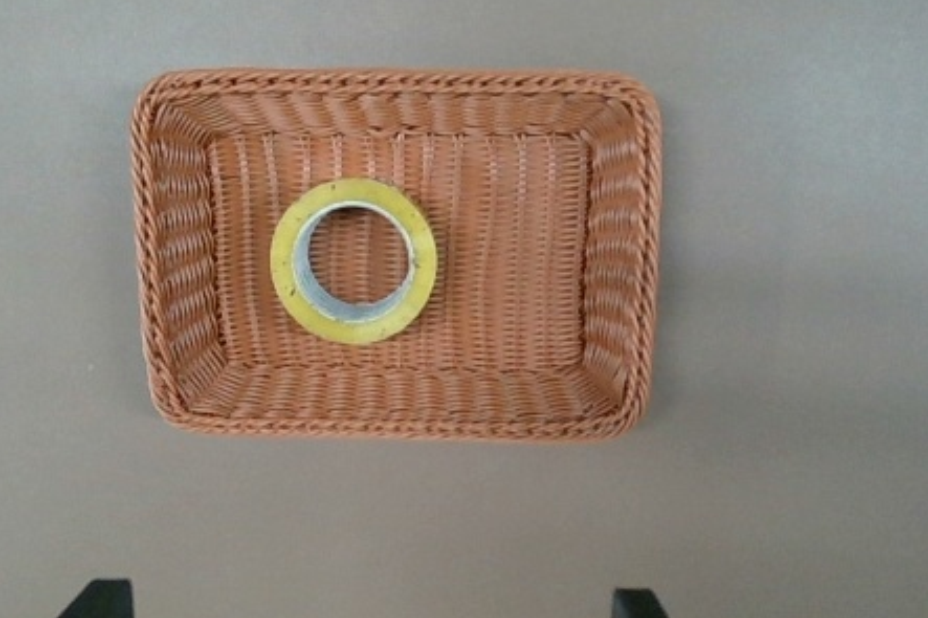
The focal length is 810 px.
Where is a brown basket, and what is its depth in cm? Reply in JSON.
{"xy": [528, 168], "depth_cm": 58.2}
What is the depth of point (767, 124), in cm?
57.7
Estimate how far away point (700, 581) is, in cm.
64.6
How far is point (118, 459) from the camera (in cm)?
63.9
